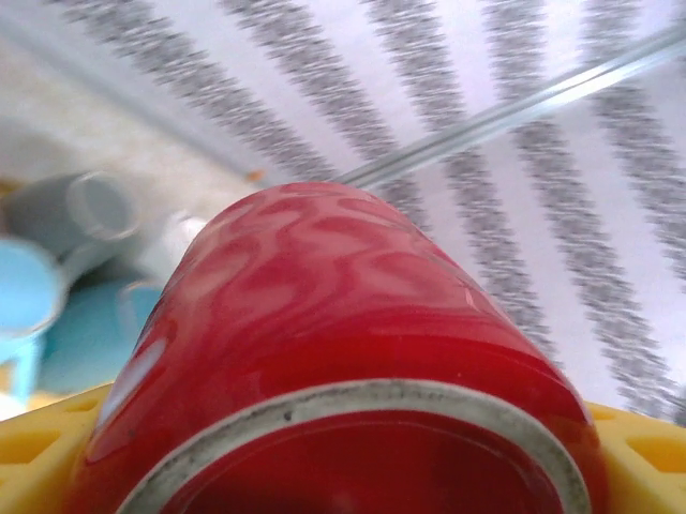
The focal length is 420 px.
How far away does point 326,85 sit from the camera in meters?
0.620

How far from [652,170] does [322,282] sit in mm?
803

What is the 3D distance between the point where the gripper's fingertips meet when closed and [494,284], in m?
0.709

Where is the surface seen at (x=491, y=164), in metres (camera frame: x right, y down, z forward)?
(0.290, -0.179, 0.783)

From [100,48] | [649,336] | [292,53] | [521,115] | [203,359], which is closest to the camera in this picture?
[203,359]

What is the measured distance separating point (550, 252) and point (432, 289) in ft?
2.417

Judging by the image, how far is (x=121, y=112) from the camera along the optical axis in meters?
0.504

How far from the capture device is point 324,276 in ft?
0.224

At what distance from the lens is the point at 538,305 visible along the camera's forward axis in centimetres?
70.8

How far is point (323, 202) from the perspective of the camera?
0.111 m

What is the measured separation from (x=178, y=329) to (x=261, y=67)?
1.855ft

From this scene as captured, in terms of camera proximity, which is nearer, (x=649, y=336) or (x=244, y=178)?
(x=649, y=336)

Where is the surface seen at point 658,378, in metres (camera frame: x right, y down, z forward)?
(0.480, 0.175, 0.619)

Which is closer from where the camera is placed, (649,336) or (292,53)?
(292,53)

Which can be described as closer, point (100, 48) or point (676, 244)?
point (100, 48)

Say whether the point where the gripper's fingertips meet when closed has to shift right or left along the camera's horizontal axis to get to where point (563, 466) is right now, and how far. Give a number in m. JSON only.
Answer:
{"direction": "right", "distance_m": 0.032}

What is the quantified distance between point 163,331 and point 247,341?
2.1 centimetres

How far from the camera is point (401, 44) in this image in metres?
0.580

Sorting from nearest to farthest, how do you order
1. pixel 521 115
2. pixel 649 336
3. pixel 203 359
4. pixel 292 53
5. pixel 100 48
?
pixel 203 359
pixel 100 48
pixel 292 53
pixel 649 336
pixel 521 115

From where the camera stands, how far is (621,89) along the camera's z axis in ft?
2.322

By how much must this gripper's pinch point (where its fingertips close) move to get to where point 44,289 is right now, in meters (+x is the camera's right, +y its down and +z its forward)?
(-0.171, -0.017, 0.149)

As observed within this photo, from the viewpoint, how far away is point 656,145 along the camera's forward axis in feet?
2.206

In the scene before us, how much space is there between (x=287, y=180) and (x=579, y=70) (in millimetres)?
558

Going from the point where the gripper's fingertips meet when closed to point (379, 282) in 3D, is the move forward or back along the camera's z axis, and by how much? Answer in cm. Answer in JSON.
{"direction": "back", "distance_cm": 2.7}

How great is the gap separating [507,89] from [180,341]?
80.5 cm

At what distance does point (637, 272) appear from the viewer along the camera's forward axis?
2.147 ft

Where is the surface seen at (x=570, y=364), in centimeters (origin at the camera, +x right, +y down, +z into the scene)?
(37.7, 16.7, 67.1)
